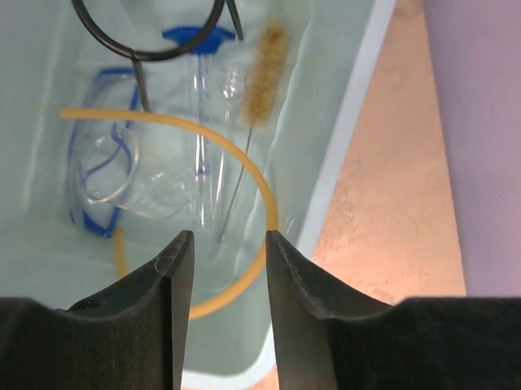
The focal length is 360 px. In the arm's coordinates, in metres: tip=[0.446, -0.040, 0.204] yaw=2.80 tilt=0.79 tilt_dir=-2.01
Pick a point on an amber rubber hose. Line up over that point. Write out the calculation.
Amber rubber hose: at (206, 308)
Spot straight below the gripper: (212, 194)
Error right in the image ≈ -0.008 m
Error up in the image ≈ -0.067 m
Image right, in the arm's axes = (cos(yaw), sin(yaw)) = (cos(2.80), sin(2.80)) = (-0.942, 0.335)
Image up, in the arm's axes = (-sin(yaw), cos(yaw)) = (-0.335, -0.942)
Move = error right × image right + error up × image up = -0.008 × (-0.942, 0.335) + (-0.067) × (-0.335, -0.942) = (0.030, 0.060) m
New position = tip + move = (0.446, -0.040) + (0.030, 0.060) = (0.476, 0.020) m
Distance to move = √(0.030² + 0.060²) = 0.067 m
Already lined up (within 0.02 m)? 0.067 ≥ 0.02, so no
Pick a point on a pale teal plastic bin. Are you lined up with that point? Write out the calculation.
Pale teal plastic bin: at (2, 48)
Spot straight below the gripper: (212, 194)
Error right in the image ≈ -0.124 m
Error up in the image ≈ 0.096 m
Image right, in the arm's axes = (cos(yaw), sin(yaw)) = (cos(2.80), sin(2.80)) = (-0.942, 0.335)
Image up, in the arm's axes = (-sin(yaw), cos(yaw)) = (-0.335, -0.942)
Move = error right × image right + error up × image up = -0.124 × (-0.942, 0.335) + 0.096 × (-0.335, -0.942) = (0.085, -0.132) m
New position = tip + move = (0.446, -0.040) + (0.085, -0.132) = (0.531, -0.172) m
Distance to move = √(0.085² + (-0.132)²) = 0.157 m
Lined up (within 0.02 m)? 0.157 ≥ 0.02, so no
